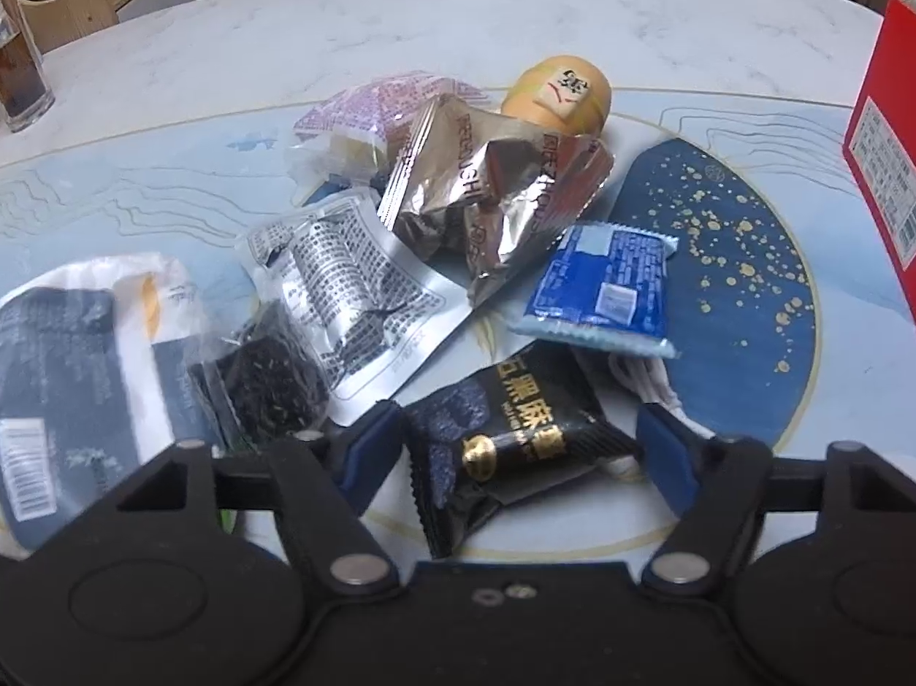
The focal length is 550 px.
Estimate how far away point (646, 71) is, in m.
0.34
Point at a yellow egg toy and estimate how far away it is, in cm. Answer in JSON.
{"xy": [565, 94], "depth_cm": 23.5}
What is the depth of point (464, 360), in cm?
20.0
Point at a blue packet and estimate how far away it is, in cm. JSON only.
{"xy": [601, 291], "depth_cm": 18.4}
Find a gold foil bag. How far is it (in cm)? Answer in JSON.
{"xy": [491, 196], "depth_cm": 19.9}
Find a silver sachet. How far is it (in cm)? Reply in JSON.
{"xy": [345, 269], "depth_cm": 20.3}
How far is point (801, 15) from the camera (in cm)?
44.4
